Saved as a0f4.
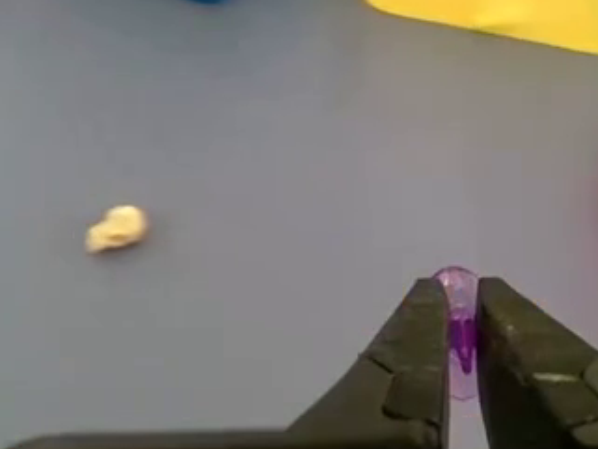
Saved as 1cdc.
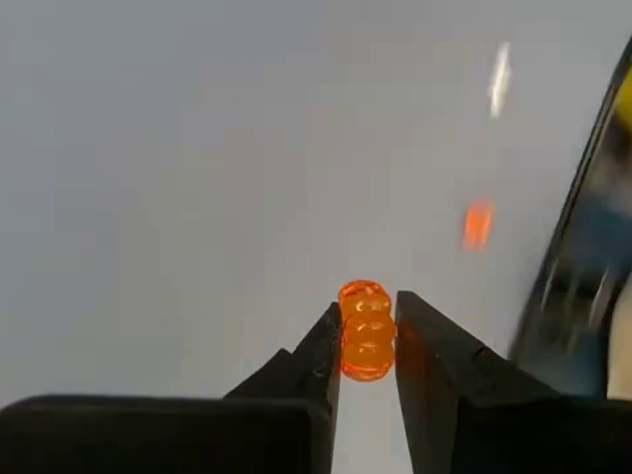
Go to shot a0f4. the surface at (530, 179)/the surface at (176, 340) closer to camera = the surface at (176, 340)
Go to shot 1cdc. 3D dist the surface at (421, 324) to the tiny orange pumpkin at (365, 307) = 1.6 cm
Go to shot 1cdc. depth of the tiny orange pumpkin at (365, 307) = 9.7 cm
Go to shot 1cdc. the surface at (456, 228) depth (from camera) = 34.2 cm
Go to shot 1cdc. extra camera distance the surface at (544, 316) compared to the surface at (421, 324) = 31.6 cm
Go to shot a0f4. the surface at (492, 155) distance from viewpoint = 31.3 cm
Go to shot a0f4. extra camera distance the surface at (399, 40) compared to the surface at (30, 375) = 10.1 cm
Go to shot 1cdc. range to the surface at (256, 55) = 22.9 cm
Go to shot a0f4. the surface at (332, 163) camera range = 30.6 cm
